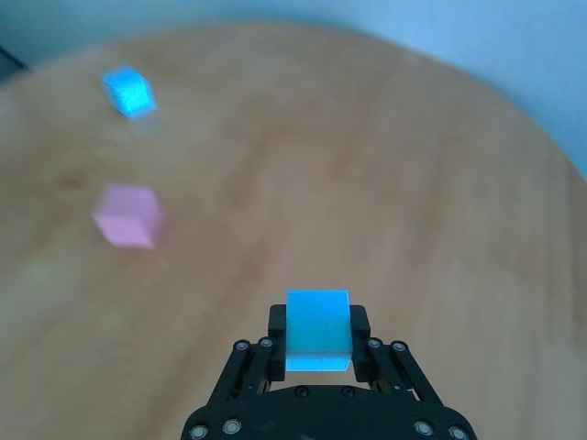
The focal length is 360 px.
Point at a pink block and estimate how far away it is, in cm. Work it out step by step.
Pixel: (127, 214)
Edges: (94, 216), (162, 216)
Apparent size = 162 - 94 = 68 px
Physical size ≈ 4.8 cm
Depth = focal length × physical size / apparent size = 360 × 4.8 / 68 = 25.4 cm
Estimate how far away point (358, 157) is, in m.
0.33
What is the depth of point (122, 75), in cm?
34.8
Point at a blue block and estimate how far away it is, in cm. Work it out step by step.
Pixel: (318, 341)
Edges: (319, 291), (319, 370)
Apparent size = 370 - 291 = 79 px
Physical size ≈ 3.4 cm
Depth = focal length × physical size / apparent size = 360 × 3.4 / 79 = 15.5 cm
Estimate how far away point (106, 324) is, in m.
0.22
